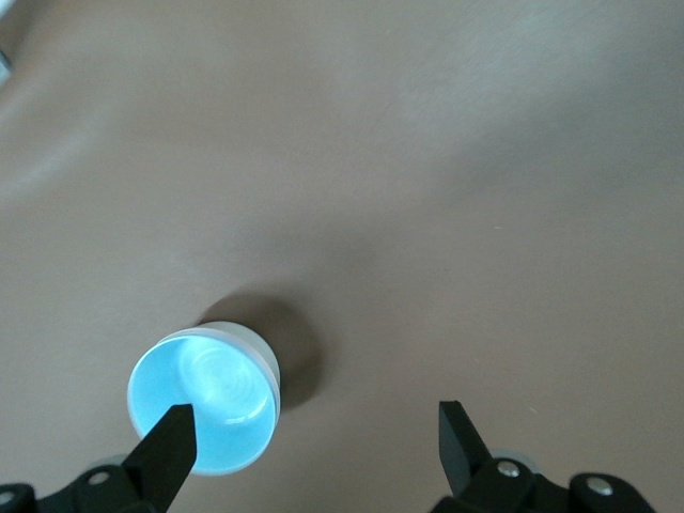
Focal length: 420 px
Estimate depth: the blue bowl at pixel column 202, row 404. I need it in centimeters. 34.0
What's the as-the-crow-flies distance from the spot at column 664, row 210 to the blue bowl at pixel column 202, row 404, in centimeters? 39.3
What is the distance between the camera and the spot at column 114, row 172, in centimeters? 34.9
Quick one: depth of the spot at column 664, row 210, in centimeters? 31.0
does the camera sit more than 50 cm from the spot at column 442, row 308 No
